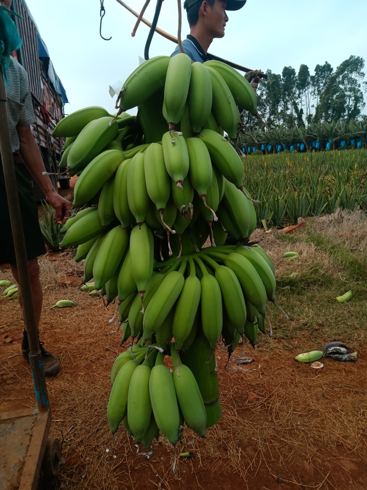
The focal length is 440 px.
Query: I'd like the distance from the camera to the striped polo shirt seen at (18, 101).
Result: 63.1 inches
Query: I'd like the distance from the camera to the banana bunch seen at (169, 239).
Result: 41.5 inches
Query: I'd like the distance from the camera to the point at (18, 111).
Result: 64.0 inches
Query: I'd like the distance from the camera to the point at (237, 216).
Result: 39.6 inches
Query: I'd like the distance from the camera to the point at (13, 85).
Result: 62.2 inches
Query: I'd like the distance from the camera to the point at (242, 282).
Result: 39.6 inches
